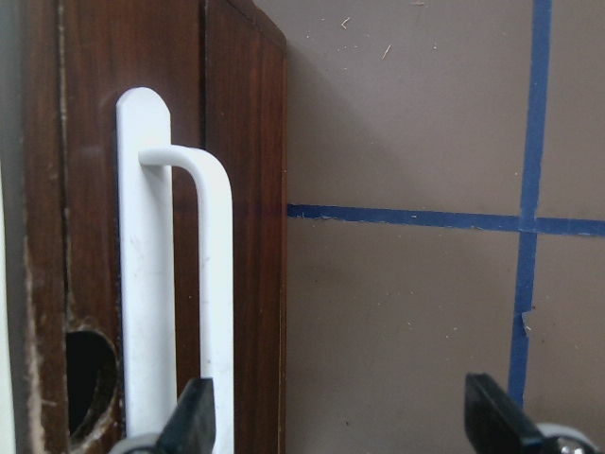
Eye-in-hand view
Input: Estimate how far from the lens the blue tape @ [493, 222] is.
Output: Approximately 27.8 centimetres.
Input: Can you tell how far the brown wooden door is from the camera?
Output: Approximately 22.0 centimetres.
